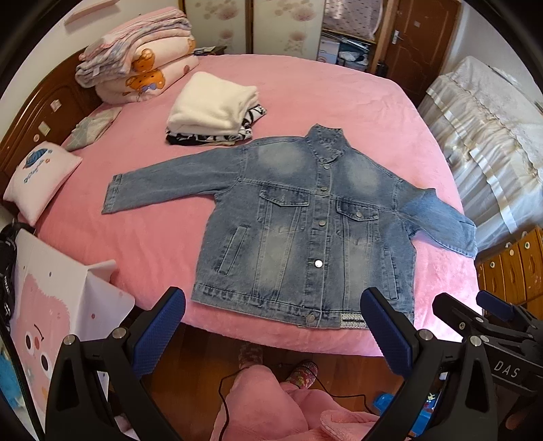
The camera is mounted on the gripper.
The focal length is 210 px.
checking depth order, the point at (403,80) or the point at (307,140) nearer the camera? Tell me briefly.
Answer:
Closer: the point at (307,140)
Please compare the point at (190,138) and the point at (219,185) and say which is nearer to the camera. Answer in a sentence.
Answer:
That's the point at (219,185).
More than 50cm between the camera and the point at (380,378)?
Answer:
Yes
